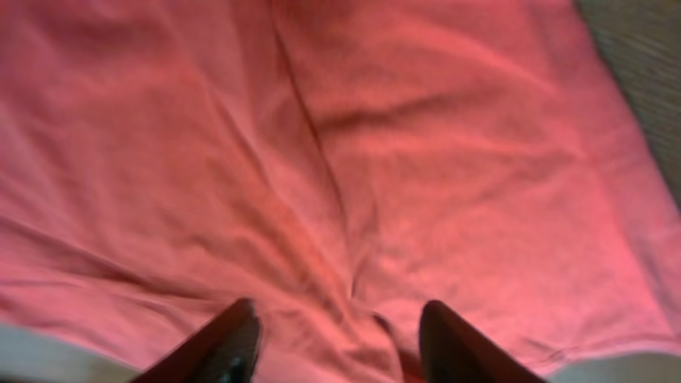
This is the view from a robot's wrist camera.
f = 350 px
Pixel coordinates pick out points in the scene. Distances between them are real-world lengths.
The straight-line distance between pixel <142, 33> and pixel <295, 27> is 55 millimeters.
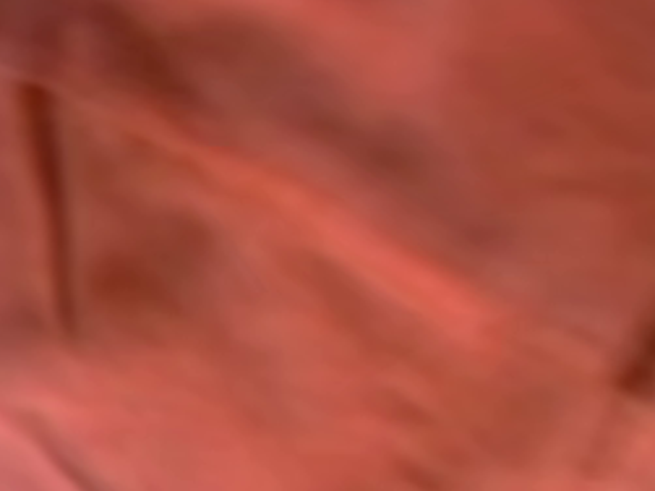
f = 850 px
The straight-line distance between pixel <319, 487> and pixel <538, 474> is 33 millimeters.
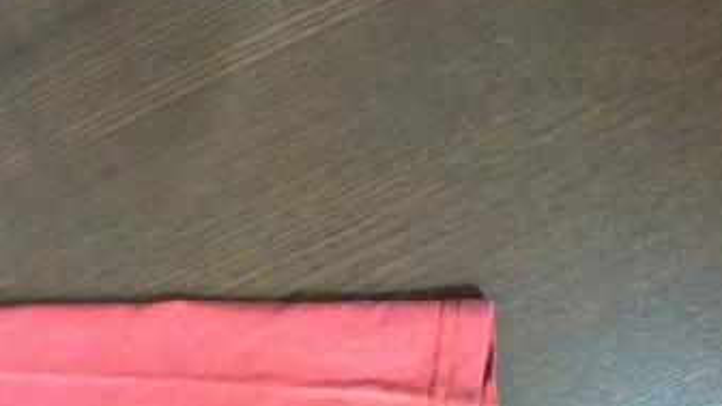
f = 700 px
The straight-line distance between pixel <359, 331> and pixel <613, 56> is 141 millimeters.
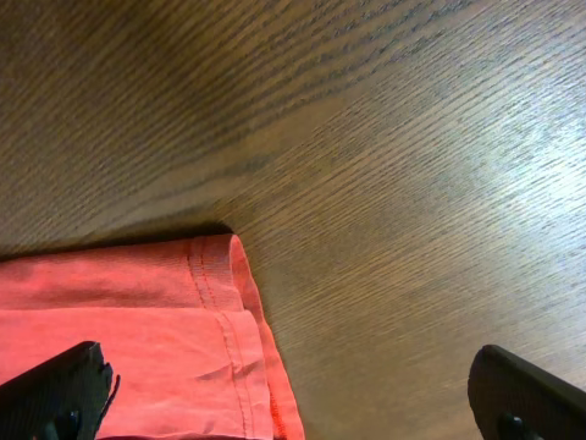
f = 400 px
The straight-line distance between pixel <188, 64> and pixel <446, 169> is 108 millimeters.
